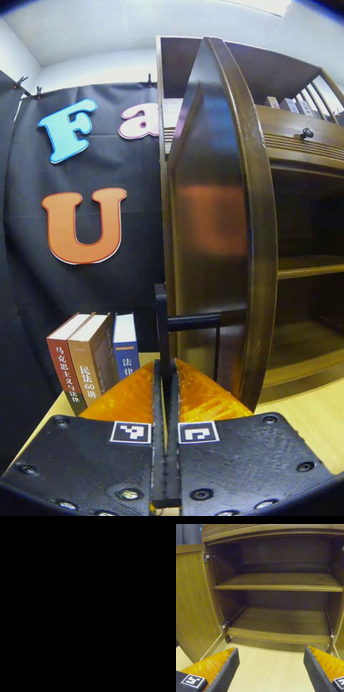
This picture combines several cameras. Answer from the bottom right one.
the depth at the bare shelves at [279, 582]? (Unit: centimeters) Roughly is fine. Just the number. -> 50
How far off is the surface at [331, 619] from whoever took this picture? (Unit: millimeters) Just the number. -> 584
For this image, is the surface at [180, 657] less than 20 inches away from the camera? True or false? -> False.
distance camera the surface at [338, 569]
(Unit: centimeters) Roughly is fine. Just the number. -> 44
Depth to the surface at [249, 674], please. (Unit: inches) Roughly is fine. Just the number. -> 20
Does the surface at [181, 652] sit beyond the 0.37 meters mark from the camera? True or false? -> True.
